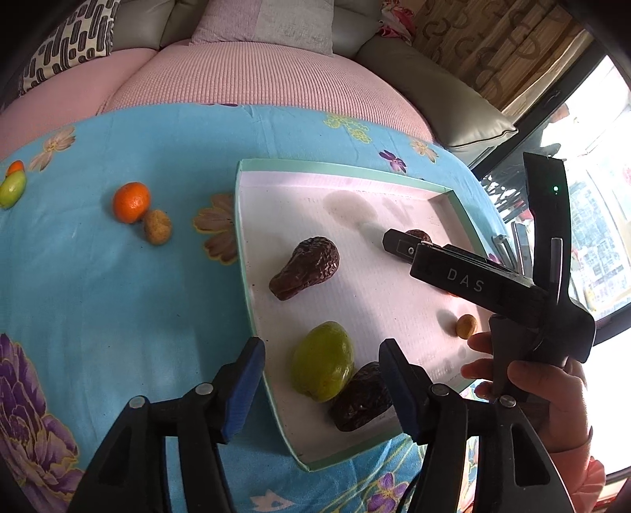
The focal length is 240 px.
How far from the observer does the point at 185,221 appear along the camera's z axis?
0.173 meters

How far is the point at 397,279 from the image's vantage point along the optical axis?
222 mm

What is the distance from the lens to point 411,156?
0.353m

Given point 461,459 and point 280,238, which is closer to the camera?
point 461,459

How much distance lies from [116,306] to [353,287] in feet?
0.615

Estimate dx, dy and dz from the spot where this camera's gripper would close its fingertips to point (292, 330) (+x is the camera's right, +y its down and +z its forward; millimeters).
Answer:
(-19, 2, 37)

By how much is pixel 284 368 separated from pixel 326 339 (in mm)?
47

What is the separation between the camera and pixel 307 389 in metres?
0.125

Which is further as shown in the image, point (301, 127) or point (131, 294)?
point (301, 127)

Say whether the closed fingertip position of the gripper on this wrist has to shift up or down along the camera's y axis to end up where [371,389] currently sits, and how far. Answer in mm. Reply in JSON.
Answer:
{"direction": "down", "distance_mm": 36}

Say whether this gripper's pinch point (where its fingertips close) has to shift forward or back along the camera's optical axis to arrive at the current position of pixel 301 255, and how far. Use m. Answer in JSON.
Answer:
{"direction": "forward", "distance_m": 0.033}

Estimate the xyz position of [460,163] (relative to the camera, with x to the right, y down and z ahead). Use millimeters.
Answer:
(330, -268, 451)

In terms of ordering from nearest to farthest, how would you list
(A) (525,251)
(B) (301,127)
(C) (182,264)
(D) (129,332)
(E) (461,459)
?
(E) (461,459) → (D) (129,332) → (C) (182,264) → (B) (301,127) → (A) (525,251)

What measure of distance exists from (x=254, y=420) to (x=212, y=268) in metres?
0.111

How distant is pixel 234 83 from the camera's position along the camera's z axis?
0.281m

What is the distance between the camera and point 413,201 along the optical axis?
29.0 centimetres

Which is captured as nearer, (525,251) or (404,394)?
(404,394)

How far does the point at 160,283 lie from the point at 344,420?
6.21 inches

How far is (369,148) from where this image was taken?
1.009 feet

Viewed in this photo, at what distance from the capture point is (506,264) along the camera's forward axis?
33.9 cm

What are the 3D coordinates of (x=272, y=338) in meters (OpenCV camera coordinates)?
(-0.032, 0.041, 0.160)

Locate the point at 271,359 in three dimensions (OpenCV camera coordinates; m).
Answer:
(-0.033, 0.054, 0.154)

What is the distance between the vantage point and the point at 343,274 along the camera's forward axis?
7.93 inches

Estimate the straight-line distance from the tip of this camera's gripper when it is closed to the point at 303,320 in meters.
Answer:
0.044

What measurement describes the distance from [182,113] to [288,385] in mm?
319

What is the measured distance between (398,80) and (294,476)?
892 millimetres

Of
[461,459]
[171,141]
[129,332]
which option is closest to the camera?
[461,459]
